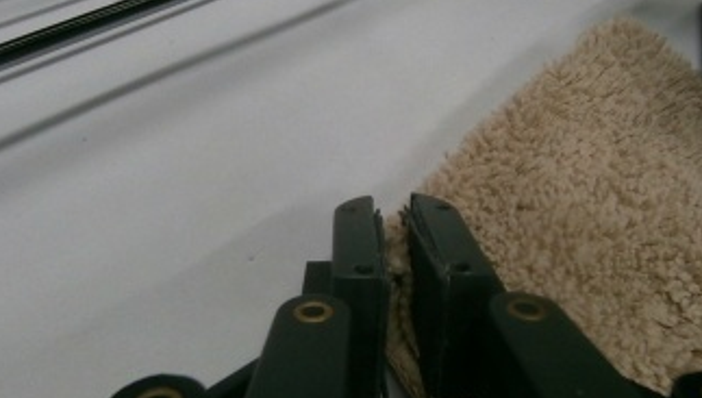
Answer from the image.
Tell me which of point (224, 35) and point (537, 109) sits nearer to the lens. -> Point (537, 109)
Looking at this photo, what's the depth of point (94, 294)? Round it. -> 10cm
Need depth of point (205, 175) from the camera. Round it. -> 12cm
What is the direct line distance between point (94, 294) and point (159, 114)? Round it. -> 5cm
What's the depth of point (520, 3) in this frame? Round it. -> 17cm
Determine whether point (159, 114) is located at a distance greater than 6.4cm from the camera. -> Yep
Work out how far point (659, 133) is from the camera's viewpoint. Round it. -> 13cm
